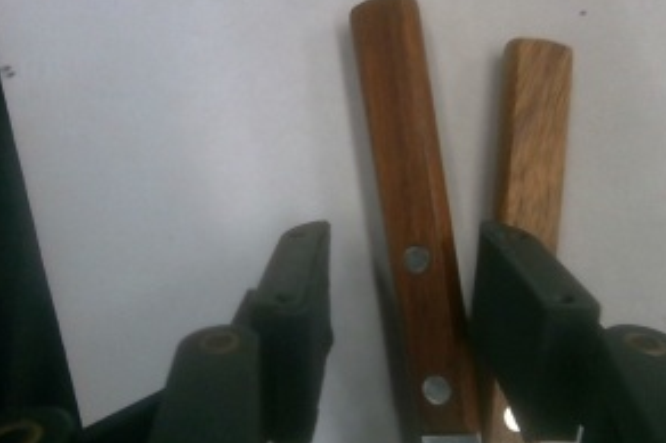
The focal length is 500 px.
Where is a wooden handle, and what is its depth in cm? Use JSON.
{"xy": [386, 19], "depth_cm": 11.3}
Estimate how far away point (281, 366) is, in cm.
7.0
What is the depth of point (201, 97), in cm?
11.8
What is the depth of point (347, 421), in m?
0.114
